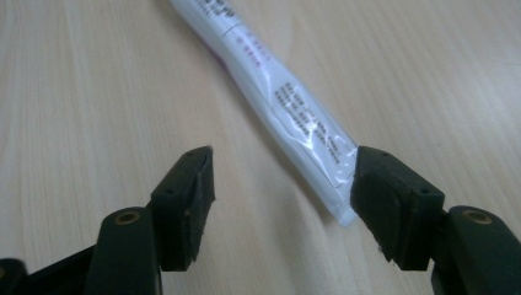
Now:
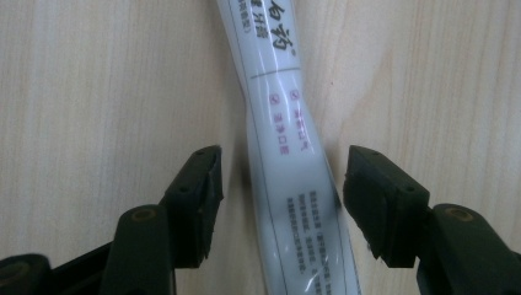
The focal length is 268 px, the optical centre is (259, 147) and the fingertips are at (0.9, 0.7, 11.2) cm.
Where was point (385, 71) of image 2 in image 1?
[297, 27]
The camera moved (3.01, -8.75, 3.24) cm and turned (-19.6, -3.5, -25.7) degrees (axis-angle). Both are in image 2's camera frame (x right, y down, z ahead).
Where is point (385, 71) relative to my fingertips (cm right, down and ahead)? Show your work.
In image 1: (297, 27)
Lens distortion: small
With the camera's turn undone = (297, 27) rotated by (19.6, 3.5, 25.7) degrees = (410, -65)
Disparity in y = -65 − 71 = -136 px
Pixels from centre = -65 − 147 = -212 px
Depth = (focal length × move down − pixels from centre × move ahead) ÷ disparity = (268 × (-8.75) − (-212) × 3.24) ÷ (-136) = (-2345 − (-686.88)) ÷ (-136) = -1658.12 ÷ (-136) = 12.2 cm
Right of the camera = (x − centre x) × depth ÷ focal length = (385 − 259) × 12.2 ÷ 268 = 5.7 cm
Down from the camera = (y − centre y) × depth ÷ focal length = (71 − 147) × 12.2 ÷ 268 = -3.5 cm
Offset = (right, down, depth) − fingertips = (5.7, -3.5, 12.2) − (0.9, 0.7, 11.2) = (4.8, -4.2, 1.0) cm
Is that point where the fingertips would close? no
